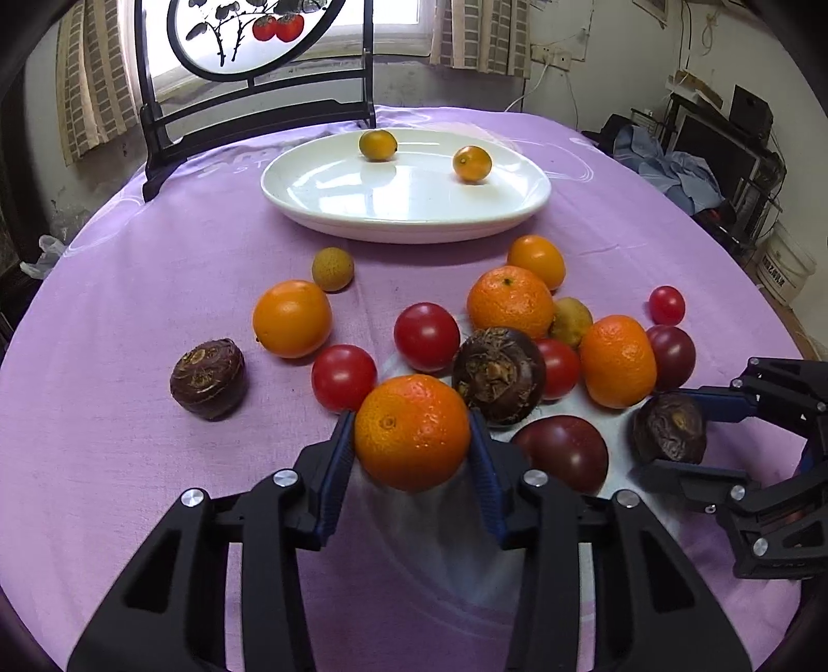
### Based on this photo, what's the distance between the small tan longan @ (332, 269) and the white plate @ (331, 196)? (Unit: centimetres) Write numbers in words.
twelve centimetres

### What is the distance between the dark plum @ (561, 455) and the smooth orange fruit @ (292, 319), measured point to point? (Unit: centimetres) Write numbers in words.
twelve centimetres

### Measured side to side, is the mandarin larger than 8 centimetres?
nope

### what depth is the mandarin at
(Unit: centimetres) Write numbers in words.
ten centimetres

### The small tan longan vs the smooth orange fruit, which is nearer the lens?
the smooth orange fruit

